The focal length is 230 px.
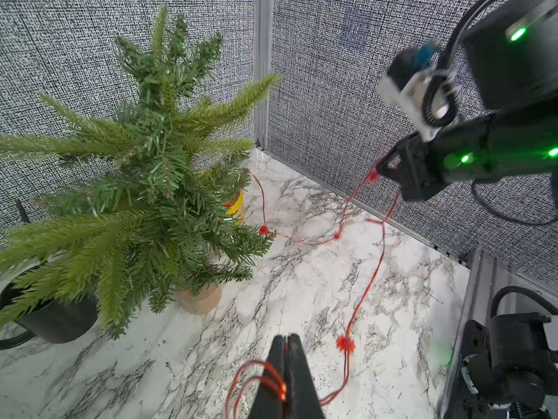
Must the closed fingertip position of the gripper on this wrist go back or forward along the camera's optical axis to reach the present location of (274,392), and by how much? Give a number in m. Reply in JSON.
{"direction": "back", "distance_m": 0.030}

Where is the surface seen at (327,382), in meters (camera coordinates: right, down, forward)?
(0.076, 0.253, 0.360)

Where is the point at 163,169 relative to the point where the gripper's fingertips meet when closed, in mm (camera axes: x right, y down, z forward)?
(-104, -85, 115)

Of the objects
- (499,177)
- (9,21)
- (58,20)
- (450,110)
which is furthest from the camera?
(58,20)

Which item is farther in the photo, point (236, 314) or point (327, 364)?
point (236, 314)

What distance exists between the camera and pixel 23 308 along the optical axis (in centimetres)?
17.3

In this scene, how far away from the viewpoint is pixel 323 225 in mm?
583

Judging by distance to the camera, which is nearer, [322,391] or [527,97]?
[527,97]

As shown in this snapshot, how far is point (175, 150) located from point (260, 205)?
394 mm

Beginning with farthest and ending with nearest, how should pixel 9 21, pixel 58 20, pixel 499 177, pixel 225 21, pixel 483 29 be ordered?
pixel 225 21 → pixel 58 20 → pixel 9 21 → pixel 499 177 → pixel 483 29

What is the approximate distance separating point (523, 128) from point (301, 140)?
620 millimetres

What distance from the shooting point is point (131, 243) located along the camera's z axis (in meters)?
0.23

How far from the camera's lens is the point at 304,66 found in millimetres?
646

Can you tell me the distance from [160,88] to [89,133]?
7.0cm

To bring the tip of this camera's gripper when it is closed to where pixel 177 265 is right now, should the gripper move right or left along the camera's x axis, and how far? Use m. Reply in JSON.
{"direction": "left", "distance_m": 0.106}

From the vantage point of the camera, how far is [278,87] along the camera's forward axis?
72.6cm

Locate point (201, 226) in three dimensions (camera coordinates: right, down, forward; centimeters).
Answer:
(-7.9, 1.7, 23.7)

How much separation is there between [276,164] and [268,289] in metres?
0.39

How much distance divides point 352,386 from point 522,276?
1.610 feet

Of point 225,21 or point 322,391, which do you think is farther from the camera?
point 225,21

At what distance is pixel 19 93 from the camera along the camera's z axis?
0.38 m

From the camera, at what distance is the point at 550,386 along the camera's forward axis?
0.28 meters

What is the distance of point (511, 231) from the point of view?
514 mm

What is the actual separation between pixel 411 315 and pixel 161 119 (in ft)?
1.65

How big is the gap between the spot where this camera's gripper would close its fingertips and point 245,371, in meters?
0.33

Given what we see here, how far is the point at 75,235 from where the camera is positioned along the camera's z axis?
196 mm

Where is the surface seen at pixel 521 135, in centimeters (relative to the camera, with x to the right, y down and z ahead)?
(18.2, -5.2, 17.6)
